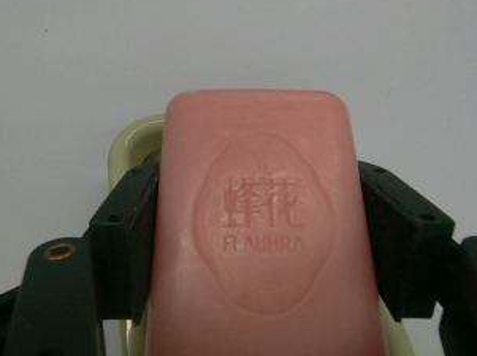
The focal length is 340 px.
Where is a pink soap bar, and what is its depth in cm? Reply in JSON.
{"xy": [263, 290], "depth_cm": 6.5}
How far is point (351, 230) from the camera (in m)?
0.072
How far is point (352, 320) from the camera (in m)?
0.065
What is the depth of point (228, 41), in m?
0.214
